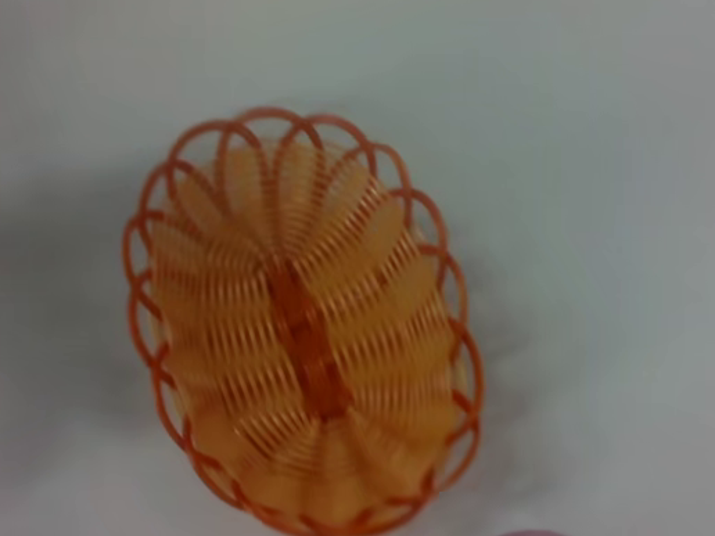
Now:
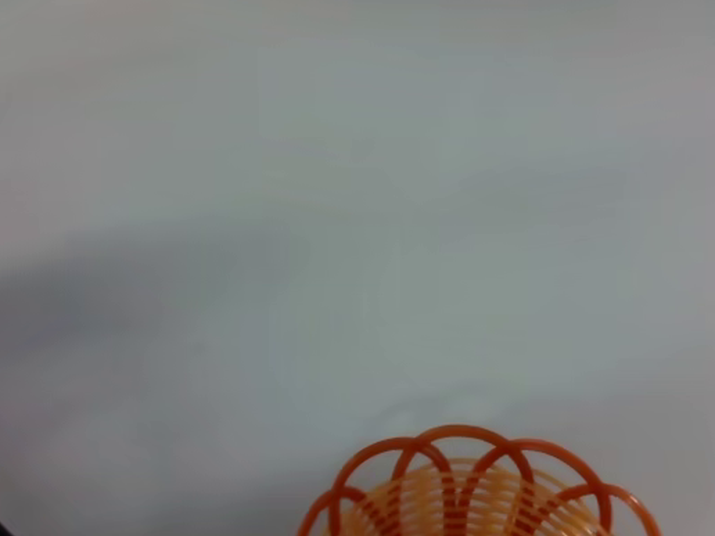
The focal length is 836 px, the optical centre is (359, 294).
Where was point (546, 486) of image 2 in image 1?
[333, 152]
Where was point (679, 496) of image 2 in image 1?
[445, 164]
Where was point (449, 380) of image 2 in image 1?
[270, 94]
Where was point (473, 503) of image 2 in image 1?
[281, 173]
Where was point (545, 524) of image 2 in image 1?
[335, 181]
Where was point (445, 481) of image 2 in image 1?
[258, 156]
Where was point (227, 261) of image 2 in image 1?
[74, 10]
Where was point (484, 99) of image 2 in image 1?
out of view
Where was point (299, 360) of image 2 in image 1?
[144, 88]
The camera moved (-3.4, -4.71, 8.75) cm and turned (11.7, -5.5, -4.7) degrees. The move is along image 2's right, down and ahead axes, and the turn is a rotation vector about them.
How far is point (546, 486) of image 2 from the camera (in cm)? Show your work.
In image 1: (333, 152)
Lens distortion: small
Corrected for the turn = (333, 152) rotated by (-11.7, 5.5, 4.7) degrees = (418, 326)
Shift in y = 326 - 486 = -160 px
Pixels from centre = 326 - 294 = 32 px
Depth = (focal length * move down - pixels from centre * move ahead) / shift = (836 * (-4.71) - 32 * 8.75) / (-160) = (-3937.56 - 280) / (-160) = -4217.56 / (-160) = 26.4 cm
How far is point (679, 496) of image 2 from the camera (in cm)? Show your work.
In image 1: (445, 164)
Lens distortion: small
Corrected for the turn = (445, 164) rotated by (-11.7, 5.5, 4.7) degrees = (530, 346)
Shift in y = 346 - 496 = -150 px
Pixels from centre = 346 - 294 = 52 px
Depth = (focal length * move down - pixels from centre * move ahead) / shift = (836 * (-4.71) - 52 * 8.75) / (-150) = (-3937.56 - 455) / (-150) = -4392.56 / (-150) = 29.3 cm
